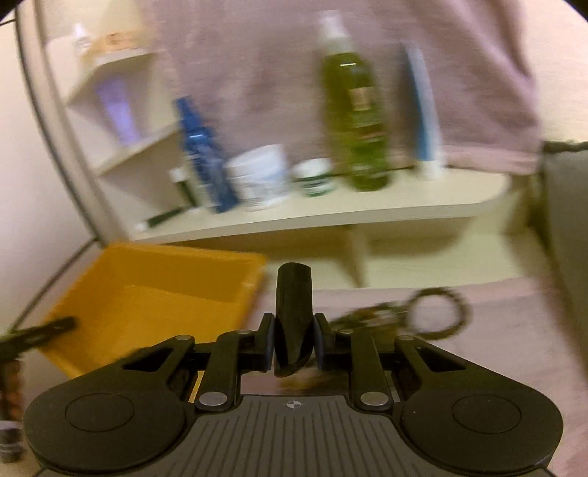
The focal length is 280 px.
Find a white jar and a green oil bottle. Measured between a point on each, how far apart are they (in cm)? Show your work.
White jar: pixel (258, 174), depth ≈ 27.5 cm
Green oil bottle: pixel (354, 113), depth ≈ 21.6 cm
Gap in the image plane ≈ 9.9 cm
Depth gap = 27.5 − 21.6 = 5.9 cm
Distance = √(gap in the image plane² + depth gap²) = √(9.9² + 5.9²) = 11.5 cm
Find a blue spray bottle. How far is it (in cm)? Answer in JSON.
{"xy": [205, 156], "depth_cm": 29.2}
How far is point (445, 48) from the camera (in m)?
0.174
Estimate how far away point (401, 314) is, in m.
0.244
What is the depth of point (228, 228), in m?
0.302
